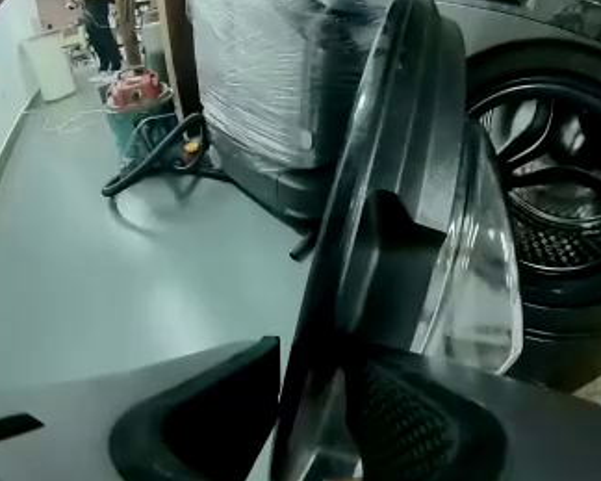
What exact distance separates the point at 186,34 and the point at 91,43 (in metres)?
2.579

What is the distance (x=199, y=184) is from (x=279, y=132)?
22.44 inches

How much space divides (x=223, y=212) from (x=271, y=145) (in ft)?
1.231

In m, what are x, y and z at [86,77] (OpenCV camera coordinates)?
(-2.804, -2.006, 2.751)

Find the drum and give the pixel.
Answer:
(575, 171)

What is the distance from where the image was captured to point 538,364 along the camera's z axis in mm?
420

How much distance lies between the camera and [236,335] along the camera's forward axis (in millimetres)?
751

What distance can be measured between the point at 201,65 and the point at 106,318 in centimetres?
92.4

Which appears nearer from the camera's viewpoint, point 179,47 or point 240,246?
point 240,246

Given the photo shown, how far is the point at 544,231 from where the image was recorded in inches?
23.29

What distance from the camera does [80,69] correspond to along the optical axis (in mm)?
2939

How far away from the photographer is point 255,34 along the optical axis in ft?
2.041

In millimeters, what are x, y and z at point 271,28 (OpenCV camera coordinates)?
(-79, -530, 588)

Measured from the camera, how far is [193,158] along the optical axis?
1.198 meters

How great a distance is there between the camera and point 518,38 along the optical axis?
23.8 centimetres

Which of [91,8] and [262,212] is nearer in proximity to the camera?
[262,212]

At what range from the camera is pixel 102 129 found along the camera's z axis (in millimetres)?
1651

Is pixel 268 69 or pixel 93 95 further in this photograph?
pixel 93 95
